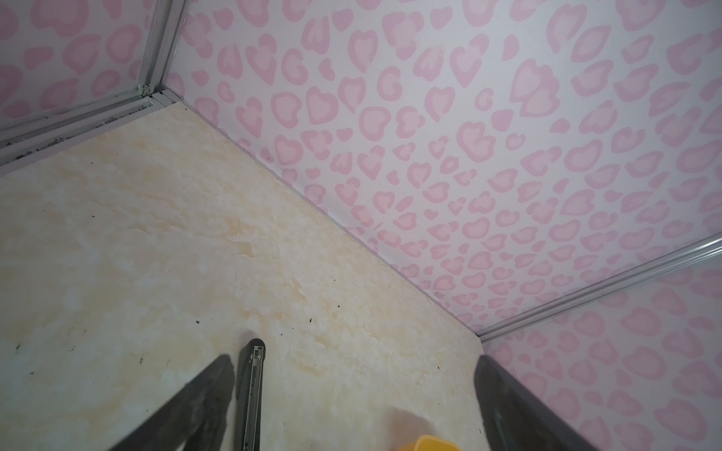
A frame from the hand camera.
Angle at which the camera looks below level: 30°
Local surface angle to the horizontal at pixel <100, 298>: 0°
